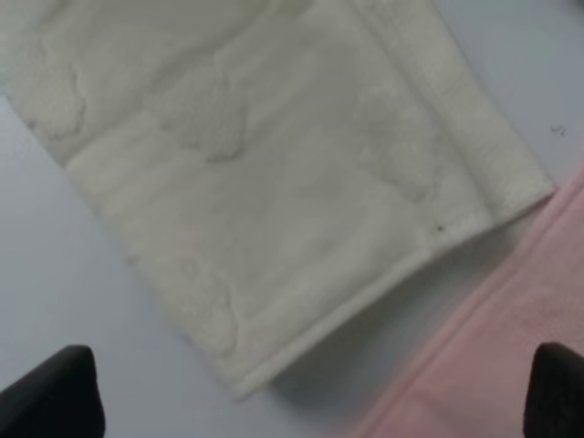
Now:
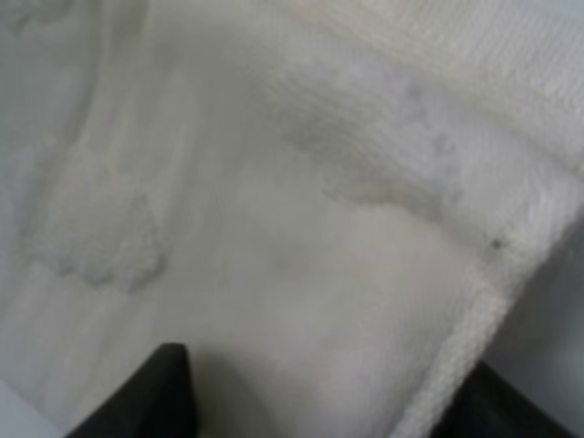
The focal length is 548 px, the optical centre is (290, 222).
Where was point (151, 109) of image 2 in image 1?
[130, 40]
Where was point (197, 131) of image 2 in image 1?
[158, 59]
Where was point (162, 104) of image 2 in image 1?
[138, 39]
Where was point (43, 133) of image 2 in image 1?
[49, 42]
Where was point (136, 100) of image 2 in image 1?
[120, 33]
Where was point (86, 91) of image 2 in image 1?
[86, 21]
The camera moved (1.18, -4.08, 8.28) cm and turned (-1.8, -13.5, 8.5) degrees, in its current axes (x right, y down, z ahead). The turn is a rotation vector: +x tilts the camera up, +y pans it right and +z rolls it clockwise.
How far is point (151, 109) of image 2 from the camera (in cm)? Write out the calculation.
In image 1: (130, 40)
Lens distortion: small
Corrected for the turn = (130, 40) rotated by (1.8, 13.5, -8.5) degrees = (237, 45)
Shift in x = 237 - 151 = 86 px
Pixels from centre = 237 - 290 = -53 px
Depth = (focal length * move right - pixels from centre * move ahead) / shift = (548 * 1.18 - (-53) * 8.28) / 86 = (646.64 - (-438.84)) / 86 = 1085.48 / 86 = 12.6 cm
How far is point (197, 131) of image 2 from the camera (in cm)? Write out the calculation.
In image 1: (158, 59)
Lens distortion: small
Corrected for the turn = (158, 59) rotated by (1.8, 13.5, -8.5) degrees = (265, 57)
Shift in y = 57 - 131 = -74 px
Pixels from centre = 57 - 222 = -165 px
Depth = (focal length * move down - pixels from centre * move ahead) / shift = (548 * (-4.08) - (-165) * 8.28) / (-74) = (-2235.84 - (-1366.2)) / (-74) = -869.64 / (-74) = 11.8 cm
